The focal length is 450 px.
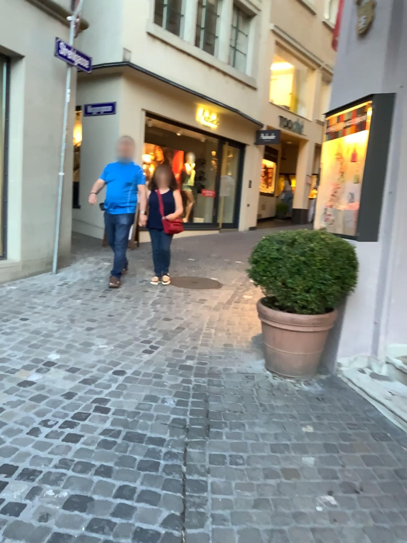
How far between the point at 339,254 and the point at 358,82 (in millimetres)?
1241

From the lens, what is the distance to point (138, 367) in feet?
10.3

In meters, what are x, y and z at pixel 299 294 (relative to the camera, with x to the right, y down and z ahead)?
(0.60, 0.18, 2.86)

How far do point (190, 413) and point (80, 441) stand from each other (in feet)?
2.09

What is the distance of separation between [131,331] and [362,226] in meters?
2.05

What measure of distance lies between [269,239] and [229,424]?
50.8 inches

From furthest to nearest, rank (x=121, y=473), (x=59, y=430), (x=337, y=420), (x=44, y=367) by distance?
(x=44, y=367)
(x=337, y=420)
(x=59, y=430)
(x=121, y=473)

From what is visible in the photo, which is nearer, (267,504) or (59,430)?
(267,504)

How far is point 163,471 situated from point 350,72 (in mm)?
2891

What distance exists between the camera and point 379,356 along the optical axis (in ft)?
10.3

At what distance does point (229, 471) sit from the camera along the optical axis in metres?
2.07

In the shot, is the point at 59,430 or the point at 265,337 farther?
the point at 265,337

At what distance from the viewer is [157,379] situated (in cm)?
297

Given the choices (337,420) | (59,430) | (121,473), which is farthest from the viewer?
(337,420)

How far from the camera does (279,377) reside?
312cm

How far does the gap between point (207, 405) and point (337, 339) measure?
1.12m

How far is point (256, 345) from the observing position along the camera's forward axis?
3727 mm

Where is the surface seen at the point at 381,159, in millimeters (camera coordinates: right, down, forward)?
(1196, -712, 3041)

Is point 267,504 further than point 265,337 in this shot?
No

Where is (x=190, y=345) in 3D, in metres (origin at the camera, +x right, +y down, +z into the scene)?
(-0.10, 0.64, 3.63)

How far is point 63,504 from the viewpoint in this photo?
1765mm

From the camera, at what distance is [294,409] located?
2691mm

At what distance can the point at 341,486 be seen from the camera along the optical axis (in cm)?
201
